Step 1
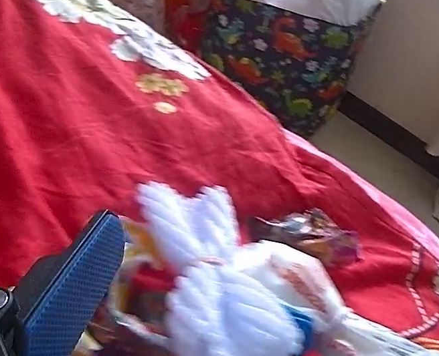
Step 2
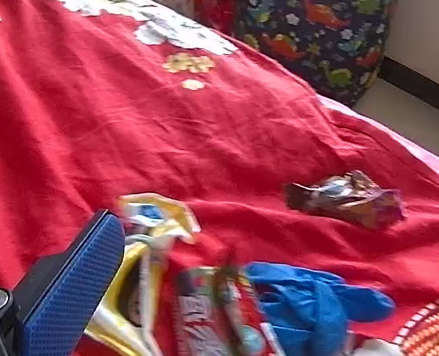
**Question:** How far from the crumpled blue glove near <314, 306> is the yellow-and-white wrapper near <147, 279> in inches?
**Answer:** 3.6 in

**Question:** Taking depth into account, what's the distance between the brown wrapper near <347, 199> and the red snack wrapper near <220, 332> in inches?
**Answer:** 6.2 in

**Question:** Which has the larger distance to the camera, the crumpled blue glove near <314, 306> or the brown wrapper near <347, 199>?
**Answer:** the brown wrapper

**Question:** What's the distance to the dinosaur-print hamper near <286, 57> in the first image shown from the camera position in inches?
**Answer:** 44.7 in

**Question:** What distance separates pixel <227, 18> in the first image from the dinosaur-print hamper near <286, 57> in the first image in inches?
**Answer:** 8.8 in

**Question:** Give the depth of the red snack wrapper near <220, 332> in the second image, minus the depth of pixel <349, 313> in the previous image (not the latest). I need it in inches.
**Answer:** -1.2 in

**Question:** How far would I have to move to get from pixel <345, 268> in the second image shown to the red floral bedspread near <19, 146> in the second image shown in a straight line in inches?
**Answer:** 9.3 in

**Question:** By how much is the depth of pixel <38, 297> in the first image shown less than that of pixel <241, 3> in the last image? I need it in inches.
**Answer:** 44.9 in

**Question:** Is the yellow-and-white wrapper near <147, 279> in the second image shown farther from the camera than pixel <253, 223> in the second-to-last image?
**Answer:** no

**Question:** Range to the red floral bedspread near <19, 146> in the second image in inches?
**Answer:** 10.5 in

